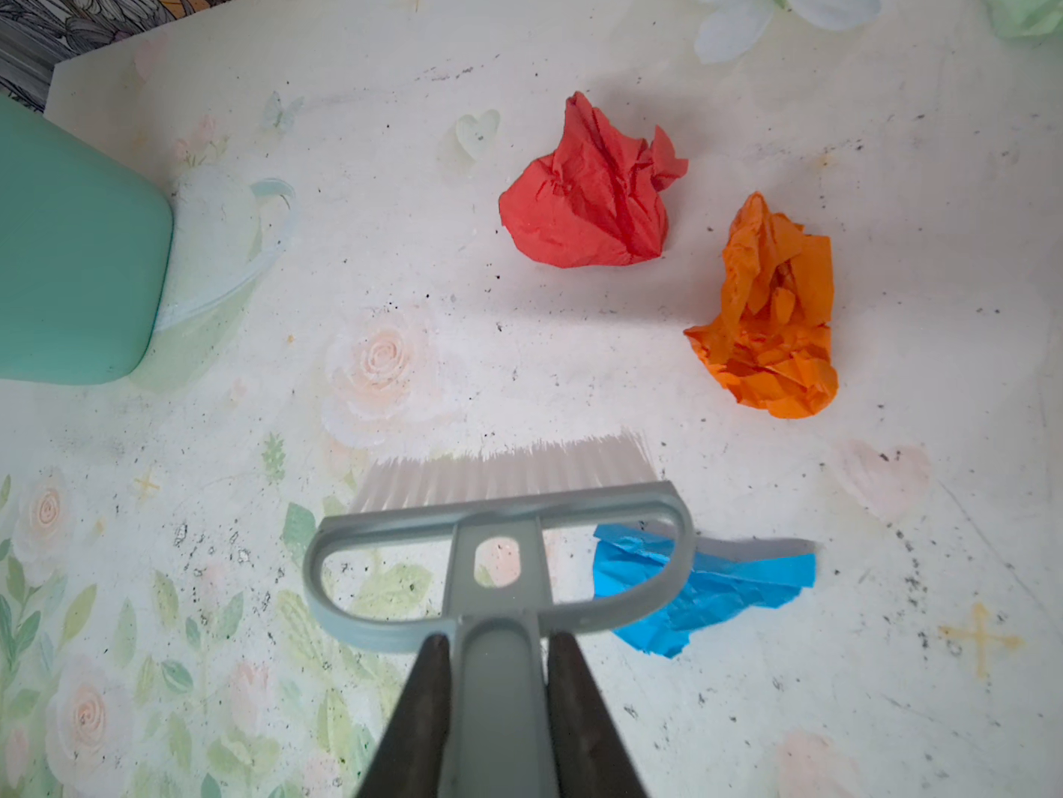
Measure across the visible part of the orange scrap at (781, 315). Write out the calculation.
True size ≈ 8.4 cm
Edge pixels: (742, 405), (816, 236)
Size in the image = √((816 - 742)² + (405 - 236)²) = 184 px
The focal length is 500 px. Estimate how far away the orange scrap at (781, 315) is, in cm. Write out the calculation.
Distance from the camera = focal length × true size / size in the image = 500 × 8.4 / 184 = 22.8 cm
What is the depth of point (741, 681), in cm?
23.4
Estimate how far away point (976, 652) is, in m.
0.204
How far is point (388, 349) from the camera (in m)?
0.343
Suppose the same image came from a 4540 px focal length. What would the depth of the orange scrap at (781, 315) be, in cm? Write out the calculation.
Distance from the camera = focal length × true size / size in the image = 4540 × 8.4 / 184 = 207.3 cm
